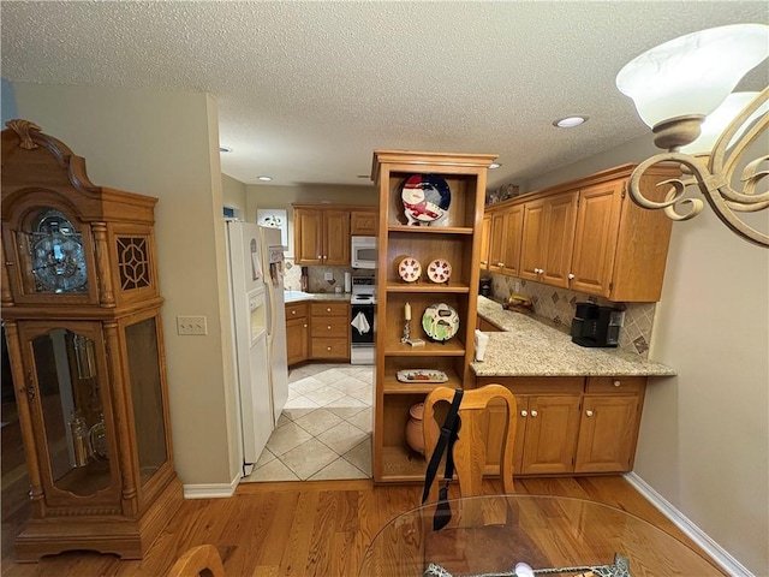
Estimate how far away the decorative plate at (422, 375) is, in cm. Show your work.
Opposite edges: (395, 376), (447, 376)
Physical size ≈ 35.1 cm
Size in pixels = 447 - 395 = 52 px
Focal length ≈ 310 px
Depth = focal length × physical size / size in pixels = 310 × 35.1 / 52 = 209.2 cm
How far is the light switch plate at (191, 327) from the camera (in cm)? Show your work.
Opposite edges: (176, 325), (207, 325)
Physical size ≈ 17.9 cm
Size in pixels = 207 - 176 = 31 px
Depth = focal length × physical size / size in pixels = 310 × 17.9 / 31 = 179.0 cm
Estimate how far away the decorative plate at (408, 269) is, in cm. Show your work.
Opposite edges: (409, 256), (409, 283)
Physical size ≈ 17.9 cm
Size in pixels = 283 - 256 = 27 px
Depth = focal length × physical size / size in pixels = 310 × 17.9 / 27 = 205.5 cm
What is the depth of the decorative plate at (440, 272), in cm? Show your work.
Opposite edges: (426, 270), (452, 270)
Physical size ≈ 17.2 cm
Size in pixels = 452 - 426 = 26 px
Depth = focal length × physical size / size in pixels = 310 × 17.2 / 26 = 205.1 cm
